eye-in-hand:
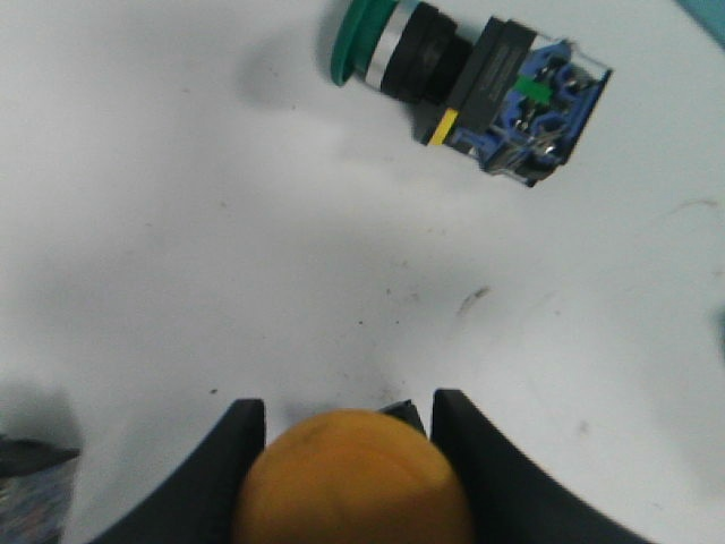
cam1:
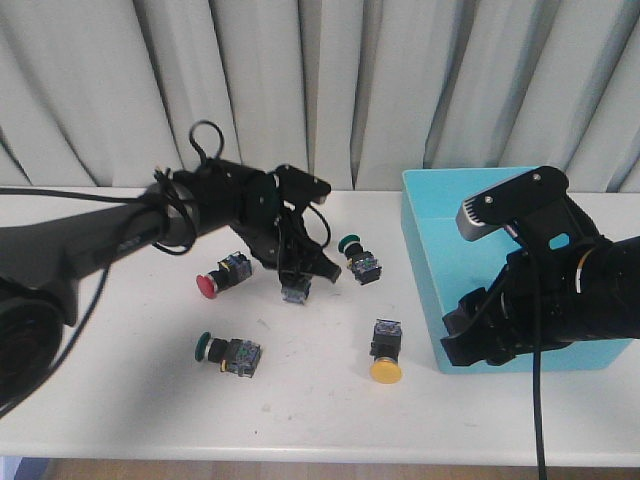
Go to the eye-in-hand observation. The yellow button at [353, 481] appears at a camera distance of 86mm.
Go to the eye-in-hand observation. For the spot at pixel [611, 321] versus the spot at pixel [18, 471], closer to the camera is the spot at pixel [18, 471].
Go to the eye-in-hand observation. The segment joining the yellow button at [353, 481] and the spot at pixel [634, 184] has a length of 159mm.
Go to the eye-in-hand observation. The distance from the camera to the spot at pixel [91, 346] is 188mm.
